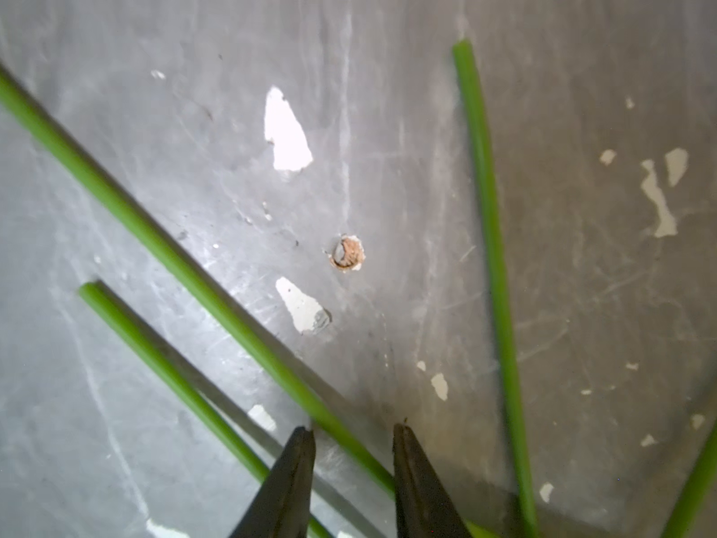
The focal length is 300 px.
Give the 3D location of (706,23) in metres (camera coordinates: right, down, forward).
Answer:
(0.098, -0.065, 0.089)

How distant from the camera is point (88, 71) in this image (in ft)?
0.266

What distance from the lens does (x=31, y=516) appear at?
0.099m

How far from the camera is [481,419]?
0.103 meters

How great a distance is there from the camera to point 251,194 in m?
0.088

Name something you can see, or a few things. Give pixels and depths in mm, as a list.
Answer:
- green stem (140,232): 87 mm

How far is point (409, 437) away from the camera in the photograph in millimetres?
84

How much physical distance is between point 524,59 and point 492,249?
5.0 centimetres

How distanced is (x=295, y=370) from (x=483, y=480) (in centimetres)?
7.5

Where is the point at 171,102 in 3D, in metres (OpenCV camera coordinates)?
(-0.053, -0.044, 0.084)

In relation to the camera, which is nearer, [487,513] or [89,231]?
[89,231]

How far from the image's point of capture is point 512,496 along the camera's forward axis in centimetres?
10.8

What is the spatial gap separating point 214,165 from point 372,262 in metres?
0.054

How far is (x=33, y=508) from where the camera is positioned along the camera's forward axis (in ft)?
0.322

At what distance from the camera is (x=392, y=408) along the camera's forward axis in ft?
0.330

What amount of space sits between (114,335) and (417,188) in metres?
0.103
